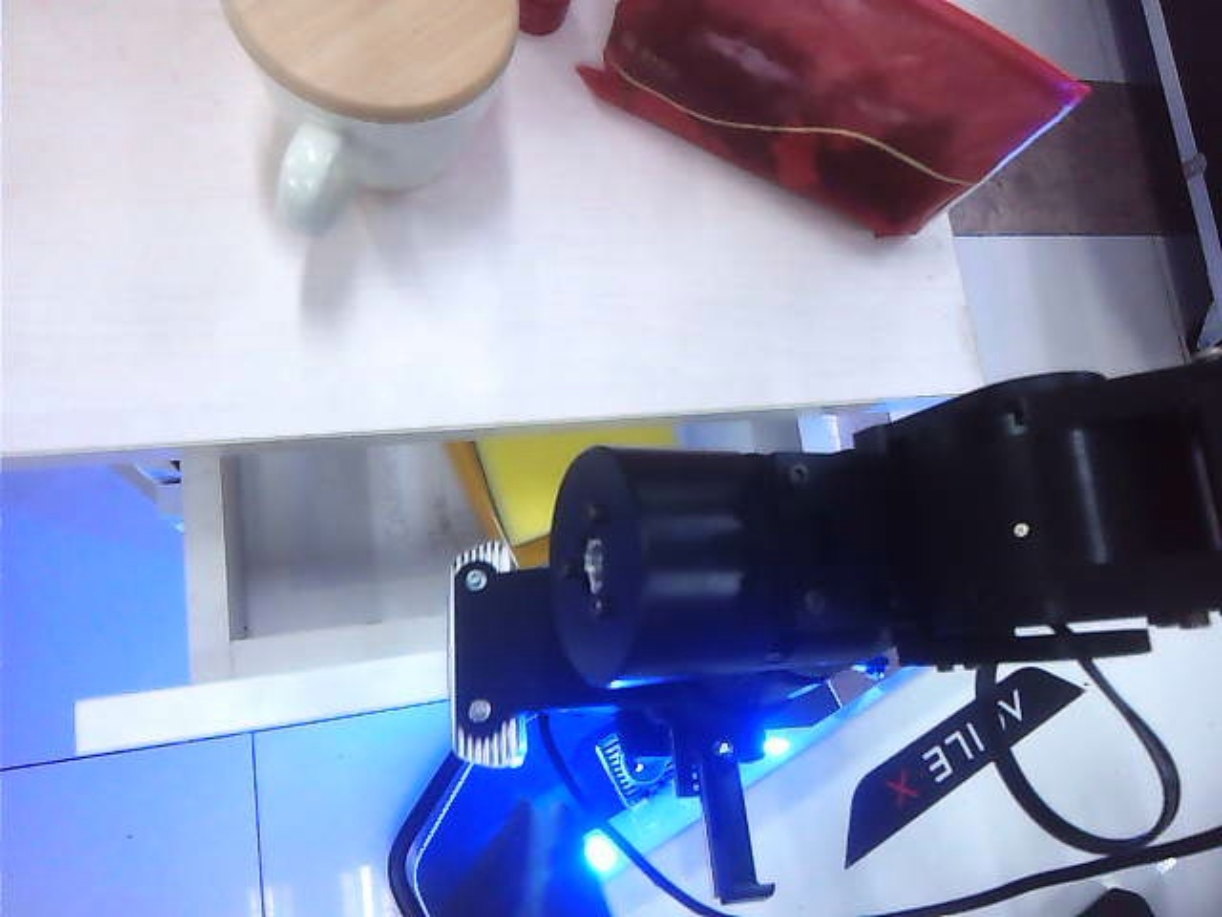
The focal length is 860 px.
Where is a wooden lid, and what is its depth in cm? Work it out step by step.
Position in the image: (363, 58)
Opposite edges: (256, 61), (506, 61)
Size in pixels = 506 - 256 = 250 px
Physical size ~ 8.6 cm
Depth = focal length * physical size / size in pixels = 860 * 8.6 / 250 = 29.6 cm
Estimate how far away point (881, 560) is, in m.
0.22
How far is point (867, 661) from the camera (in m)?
0.22
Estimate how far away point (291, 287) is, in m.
0.36
